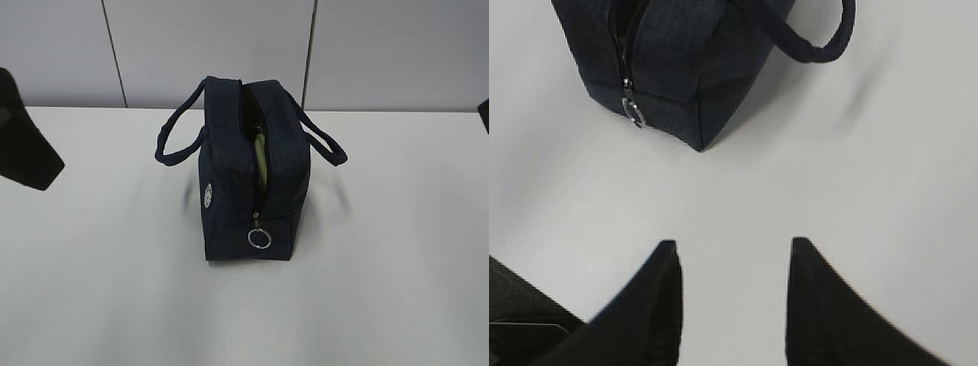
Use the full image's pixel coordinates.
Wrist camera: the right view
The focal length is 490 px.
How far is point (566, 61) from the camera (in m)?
0.49
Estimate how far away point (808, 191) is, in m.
0.45
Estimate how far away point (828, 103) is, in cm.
47.8
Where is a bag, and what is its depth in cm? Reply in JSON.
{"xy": [678, 28], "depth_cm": 31.1}
